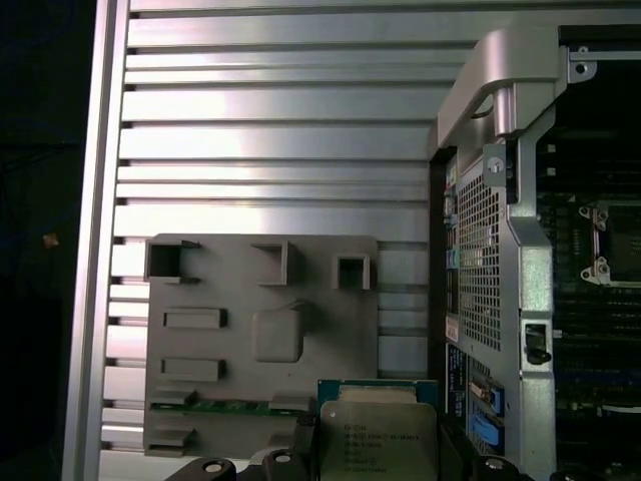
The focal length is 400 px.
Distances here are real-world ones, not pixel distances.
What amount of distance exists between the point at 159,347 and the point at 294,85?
0.286 metres

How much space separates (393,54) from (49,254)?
1313 millimetres

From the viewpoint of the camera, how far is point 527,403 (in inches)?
7.63

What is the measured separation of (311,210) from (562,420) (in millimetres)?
285

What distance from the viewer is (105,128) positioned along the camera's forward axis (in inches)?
15.96

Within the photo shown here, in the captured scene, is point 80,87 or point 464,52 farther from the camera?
point 80,87

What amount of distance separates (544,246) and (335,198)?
0.212 m

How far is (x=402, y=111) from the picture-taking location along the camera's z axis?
0.382 metres

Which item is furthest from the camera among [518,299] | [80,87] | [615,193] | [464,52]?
[80,87]

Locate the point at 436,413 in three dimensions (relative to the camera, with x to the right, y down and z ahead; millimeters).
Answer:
(36, 53, 124)

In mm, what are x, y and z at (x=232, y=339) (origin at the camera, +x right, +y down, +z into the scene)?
(-82, 88, 370)

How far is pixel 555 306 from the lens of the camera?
1.103 feet

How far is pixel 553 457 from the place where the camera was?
0.626 feet

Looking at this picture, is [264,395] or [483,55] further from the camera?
[264,395]

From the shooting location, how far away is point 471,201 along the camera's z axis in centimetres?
28.2

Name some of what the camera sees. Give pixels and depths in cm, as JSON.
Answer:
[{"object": "cpu", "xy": [380, 441], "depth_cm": 12.2}, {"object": "grey fixture plate", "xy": [231, 341], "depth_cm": 37.0}]

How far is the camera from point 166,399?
1.143 ft

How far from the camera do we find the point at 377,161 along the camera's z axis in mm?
381
